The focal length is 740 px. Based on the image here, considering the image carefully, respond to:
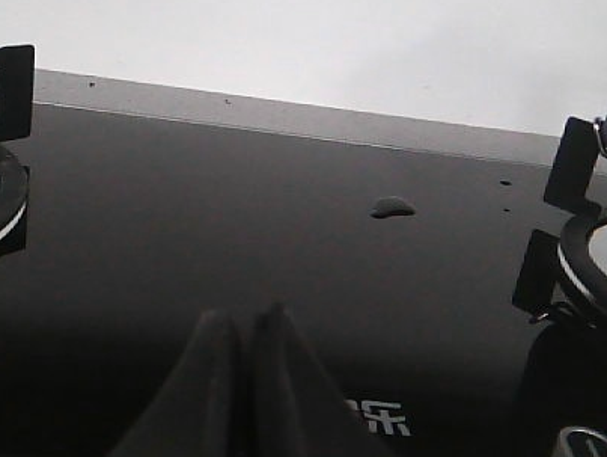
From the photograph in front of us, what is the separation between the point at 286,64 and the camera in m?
0.56

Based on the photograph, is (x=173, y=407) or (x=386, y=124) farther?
(x=386, y=124)

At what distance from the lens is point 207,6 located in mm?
530

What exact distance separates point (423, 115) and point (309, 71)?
99 millimetres

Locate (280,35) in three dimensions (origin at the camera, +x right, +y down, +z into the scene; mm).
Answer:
(-17, -144, 547)

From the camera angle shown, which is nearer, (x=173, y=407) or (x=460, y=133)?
(x=173, y=407)

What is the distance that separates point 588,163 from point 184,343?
24.2 centimetres

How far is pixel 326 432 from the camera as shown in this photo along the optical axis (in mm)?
81

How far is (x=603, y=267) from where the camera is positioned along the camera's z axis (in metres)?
0.36

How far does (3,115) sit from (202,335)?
0.30 meters

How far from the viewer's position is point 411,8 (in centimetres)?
54.9

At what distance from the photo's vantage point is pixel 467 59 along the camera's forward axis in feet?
1.88

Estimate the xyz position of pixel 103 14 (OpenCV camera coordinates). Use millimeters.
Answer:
(-146, -156, 523)

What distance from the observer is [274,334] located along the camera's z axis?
0.10 metres

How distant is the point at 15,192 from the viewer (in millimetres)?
329

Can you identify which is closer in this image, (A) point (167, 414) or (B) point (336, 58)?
(A) point (167, 414)

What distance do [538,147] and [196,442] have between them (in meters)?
0.54

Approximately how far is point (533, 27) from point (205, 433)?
55.1 centimetres

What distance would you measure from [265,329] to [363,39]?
1.583 feet

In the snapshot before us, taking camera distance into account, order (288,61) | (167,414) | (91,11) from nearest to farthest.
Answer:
(167,414) < (91,11) < (288,61)

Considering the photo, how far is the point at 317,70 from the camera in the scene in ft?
1.84

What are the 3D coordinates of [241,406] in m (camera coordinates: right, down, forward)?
(-0.007, 0.021, 0.091)

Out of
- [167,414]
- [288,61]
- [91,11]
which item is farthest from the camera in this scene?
[288,61]
